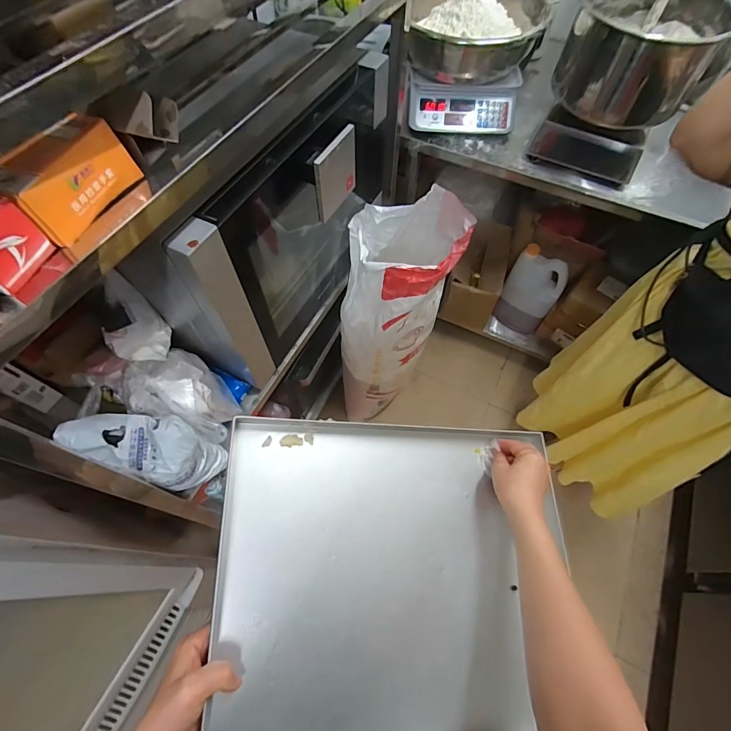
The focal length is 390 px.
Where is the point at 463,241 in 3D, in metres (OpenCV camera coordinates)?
(0.230, -0.292, 0.904)

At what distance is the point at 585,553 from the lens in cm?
134.2

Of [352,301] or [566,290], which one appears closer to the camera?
[352,301]

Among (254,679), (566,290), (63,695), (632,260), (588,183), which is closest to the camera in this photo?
(254,679)

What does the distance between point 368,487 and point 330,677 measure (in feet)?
0.652

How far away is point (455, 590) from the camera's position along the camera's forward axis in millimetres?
488

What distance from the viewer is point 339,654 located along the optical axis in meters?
0.418

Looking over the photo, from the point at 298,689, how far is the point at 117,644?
2.092ft

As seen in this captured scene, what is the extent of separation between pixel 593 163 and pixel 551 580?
3.235ft

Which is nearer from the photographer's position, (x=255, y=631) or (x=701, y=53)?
(x=255, y=631)

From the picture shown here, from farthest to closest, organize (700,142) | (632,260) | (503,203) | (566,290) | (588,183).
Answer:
(503,203) → (566,290) → (632,260) → (588,183) → (700,142)

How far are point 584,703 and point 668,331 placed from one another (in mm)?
647

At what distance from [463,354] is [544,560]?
3.974 ft

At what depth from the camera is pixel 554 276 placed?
4.375 feet

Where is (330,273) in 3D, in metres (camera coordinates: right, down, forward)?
(-0.090, -0.233, 0.980)

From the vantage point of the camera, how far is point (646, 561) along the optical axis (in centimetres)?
128.6

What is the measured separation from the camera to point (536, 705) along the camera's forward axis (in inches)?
13.71

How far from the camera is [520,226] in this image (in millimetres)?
1384

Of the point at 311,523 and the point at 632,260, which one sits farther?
the point at 632,260

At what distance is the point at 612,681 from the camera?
12.71 inches

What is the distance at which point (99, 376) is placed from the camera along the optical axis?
0.793 m

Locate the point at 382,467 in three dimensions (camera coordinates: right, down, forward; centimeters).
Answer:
(2.3, 13.6, 51.0)

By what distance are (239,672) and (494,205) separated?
1601mm
